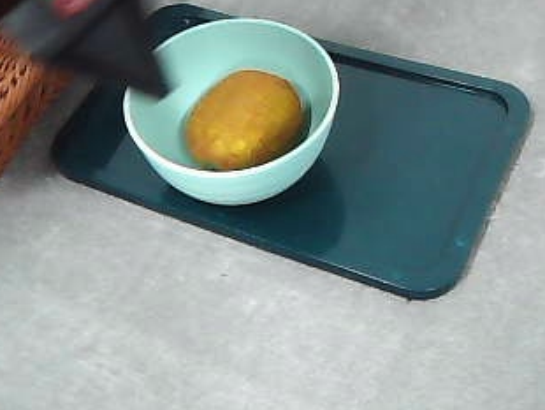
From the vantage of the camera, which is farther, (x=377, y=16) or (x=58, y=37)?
(x=377, y=16)

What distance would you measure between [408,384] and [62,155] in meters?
0.26

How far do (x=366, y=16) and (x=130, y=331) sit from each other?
27.8 centimetres

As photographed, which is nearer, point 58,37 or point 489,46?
point 58,37

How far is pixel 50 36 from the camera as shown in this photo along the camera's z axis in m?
0.37

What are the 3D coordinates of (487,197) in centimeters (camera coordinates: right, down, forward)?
(12.0, -0.3, 45.2)

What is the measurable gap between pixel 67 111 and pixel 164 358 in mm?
201

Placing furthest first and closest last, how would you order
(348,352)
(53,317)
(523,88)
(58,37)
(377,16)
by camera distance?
(377,16) → (523,88) → (53,317) → (348,352) → (58,37)

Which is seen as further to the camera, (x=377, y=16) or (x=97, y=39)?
(x=377, y=16)

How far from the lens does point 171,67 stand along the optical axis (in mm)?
476

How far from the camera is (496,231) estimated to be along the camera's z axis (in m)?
0.45

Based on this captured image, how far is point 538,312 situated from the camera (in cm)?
41.3

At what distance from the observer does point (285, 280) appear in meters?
0.44

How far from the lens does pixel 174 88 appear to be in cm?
47.7

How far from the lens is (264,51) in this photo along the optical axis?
48.5 cm

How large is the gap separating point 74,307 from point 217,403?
0.338 ft

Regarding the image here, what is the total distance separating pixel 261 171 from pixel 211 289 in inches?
2.93

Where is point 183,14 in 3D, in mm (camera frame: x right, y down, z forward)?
(-63, -133, 573)

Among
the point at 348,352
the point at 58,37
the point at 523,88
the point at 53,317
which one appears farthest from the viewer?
the point at 523,88

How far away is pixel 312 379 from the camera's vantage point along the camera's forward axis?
400mm

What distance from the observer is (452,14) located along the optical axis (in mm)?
554

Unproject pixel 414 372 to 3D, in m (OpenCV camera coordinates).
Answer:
(0.072, 0.085, 0.398)

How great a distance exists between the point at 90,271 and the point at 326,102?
0.539 ft
